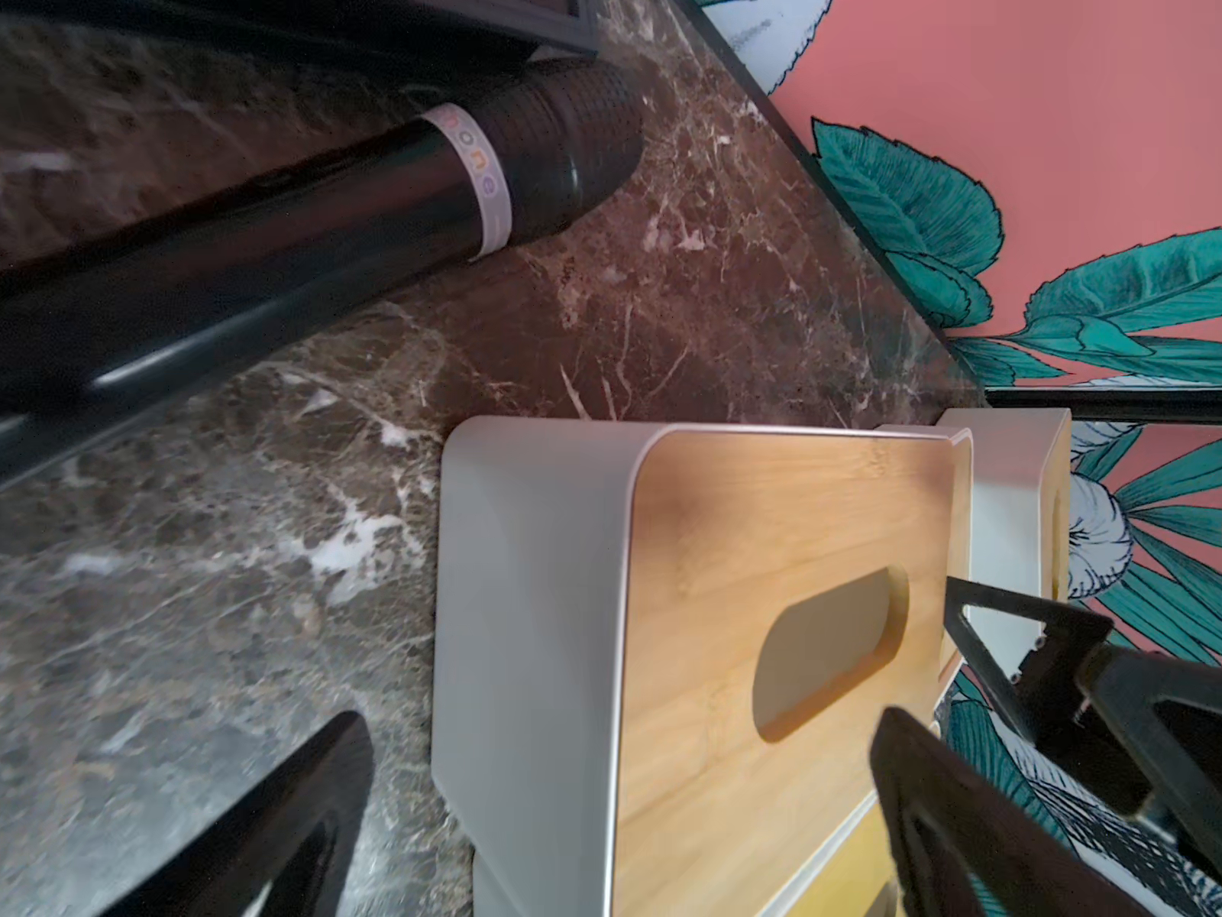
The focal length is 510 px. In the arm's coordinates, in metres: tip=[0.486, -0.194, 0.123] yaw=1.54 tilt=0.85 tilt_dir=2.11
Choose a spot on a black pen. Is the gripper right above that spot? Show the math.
Black pen: at (276, 262)
Where the gripper would land: (400, 598)
Error right in the picture ≈ -0.038 m
Error up in the picture ≈ 0.088 m
Picture right, in the arm's axes = (cos(yaw), sin(yaw)) = (cos(1.54), sin(1.54)) = (0.031, 1.000)
Picture up, in the arm's axes = (-sin(yaw), cos(yaw)) = (-1.000, 0.031)
Move = error right · picture right + error up · picture up = -0.038 · (0.031, 1.000) + 0.088 · (-1.000, 0.031) = (-0.089, -0.035) m
New position = tip + move = (0.486, -0.194) + (-0.089, -0.035) = (0.397, -0.229) m
Distance to move = √((-0.089)² + (-0.035)²) = 0.096 m
Lined up (within 0.02 m)? 0.096 ≥ 0.02, so no
